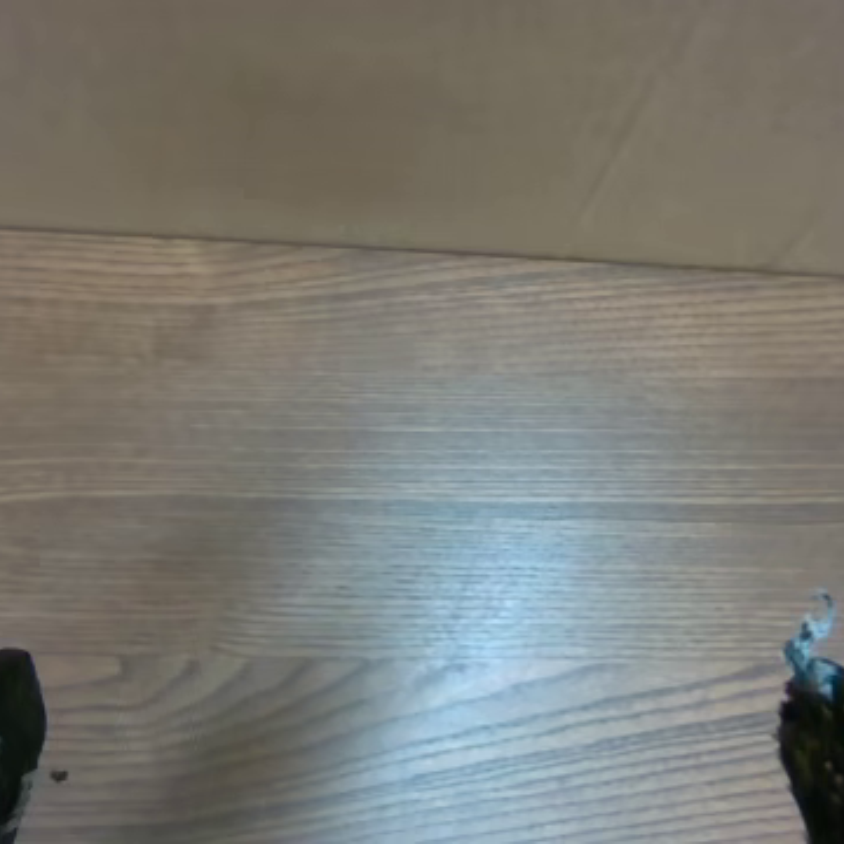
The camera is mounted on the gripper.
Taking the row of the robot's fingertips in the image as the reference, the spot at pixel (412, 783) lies below it.
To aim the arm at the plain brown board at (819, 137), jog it 0.207 m to the right and 0.033 m up.
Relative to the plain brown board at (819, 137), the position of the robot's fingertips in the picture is lower.
